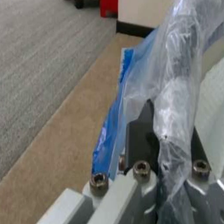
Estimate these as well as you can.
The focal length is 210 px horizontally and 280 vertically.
Depth reading at the spot at pixel [152, 115]? -> 11.7 cm
Check whether the distance from the camera to the trash bin at [185, 61] exceeds 30 cm. Return a boolean. -> false
Estimate the camera's range to the spot at pixel [199, 47]. -> 10.9 cm
Compute the depth of the spot at pixel [81, 169] in camera coordinates. -> 54.6 cm
I want to know how far the spot at pixel [145, 223] is from the camera. -> 9.1 cm
Order the spot at pixel [96, 21] and the spot at pixel [40, 188] by distance to the camera: which is closest? -> the spot at pixel [40, 188]
I'd like the distance from the camera to the spot at pixel [138, 223]. -> 8.8 cm
Report the point-to-point distance between the spot at pixel [145, 223] and the spot at pixel [199, 47]. -> 7.3 cm
